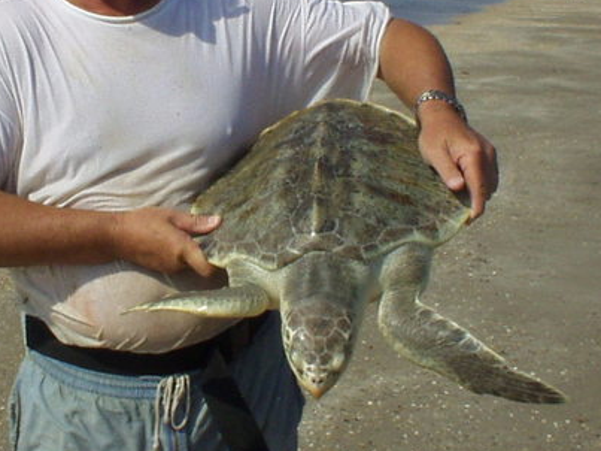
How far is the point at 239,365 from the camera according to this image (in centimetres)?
259

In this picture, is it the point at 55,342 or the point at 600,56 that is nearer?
the point at 55,342

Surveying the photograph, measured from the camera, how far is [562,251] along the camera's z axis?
7093 millimetres

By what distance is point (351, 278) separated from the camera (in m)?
2.60

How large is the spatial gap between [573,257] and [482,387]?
479cm

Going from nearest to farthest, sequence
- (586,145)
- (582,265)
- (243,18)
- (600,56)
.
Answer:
(243,18)
(582,265)
(586,145)
(600,56)

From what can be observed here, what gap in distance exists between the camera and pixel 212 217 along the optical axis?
2294 millimetres

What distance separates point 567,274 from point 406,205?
13.9 feet

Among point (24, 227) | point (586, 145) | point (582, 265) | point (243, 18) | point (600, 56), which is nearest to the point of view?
point (24, 227)

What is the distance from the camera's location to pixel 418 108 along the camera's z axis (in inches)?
101

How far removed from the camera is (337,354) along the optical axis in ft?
7.69

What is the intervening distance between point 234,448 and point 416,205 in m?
0.93

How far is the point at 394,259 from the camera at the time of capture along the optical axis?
2.75 m

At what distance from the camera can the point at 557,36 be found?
25.7 metres

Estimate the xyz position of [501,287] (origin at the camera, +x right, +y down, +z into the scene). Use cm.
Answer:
(140, 42, 637)

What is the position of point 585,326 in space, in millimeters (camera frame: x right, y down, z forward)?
(1802, 627, 5856)

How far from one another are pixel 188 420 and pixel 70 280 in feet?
1.68

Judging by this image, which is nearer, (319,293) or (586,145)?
(319,293)

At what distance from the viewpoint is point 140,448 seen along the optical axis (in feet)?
7.97

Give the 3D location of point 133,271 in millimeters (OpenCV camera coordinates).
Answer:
(-449, 122, 2316)

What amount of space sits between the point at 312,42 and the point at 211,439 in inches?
46.6

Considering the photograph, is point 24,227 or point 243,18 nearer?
point 24,227

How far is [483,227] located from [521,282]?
1107 mm
